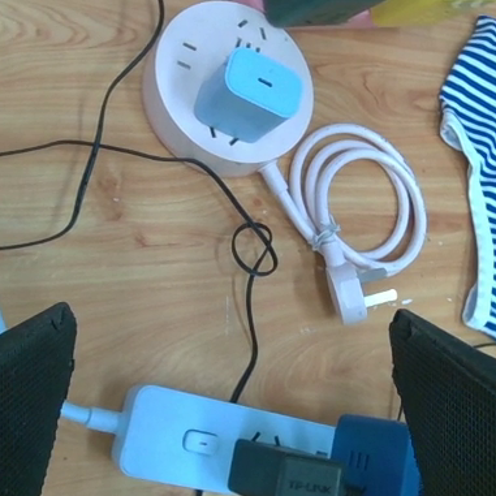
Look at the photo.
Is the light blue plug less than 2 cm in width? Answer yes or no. No
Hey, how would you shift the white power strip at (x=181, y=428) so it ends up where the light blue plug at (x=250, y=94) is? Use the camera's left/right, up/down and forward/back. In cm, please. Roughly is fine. right: 3, up: 16, forward: 0
